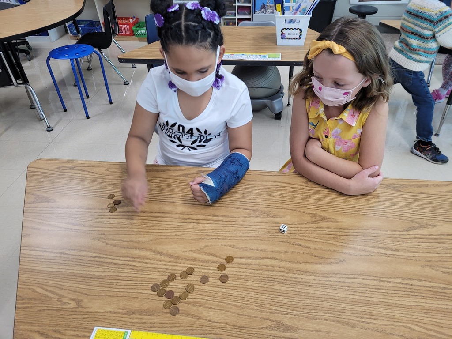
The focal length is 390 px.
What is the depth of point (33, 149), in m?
2.24
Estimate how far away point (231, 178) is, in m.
0.93
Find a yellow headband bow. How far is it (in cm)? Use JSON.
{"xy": [329, 45], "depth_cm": 89.9}
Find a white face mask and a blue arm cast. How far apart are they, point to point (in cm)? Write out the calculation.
White face mask: pixel (196, 84), depth ≈ 99.4 cm
Blue arm cast: pixel (225, 176), depth ≈ 92.2 cm
Offset in the image plane ≈ 24.4 cm
Depth offset = 99.4 - 92.2 = 7.2 cm
Total distance = sqrt(offset in the image plane^2 + depth offset^2) = sqrt(24.4^2 + 7.2^2) = 25.4 cm
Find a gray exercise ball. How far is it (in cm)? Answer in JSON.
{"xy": [259, 80], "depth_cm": 237.0}
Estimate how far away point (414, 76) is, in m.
1.98
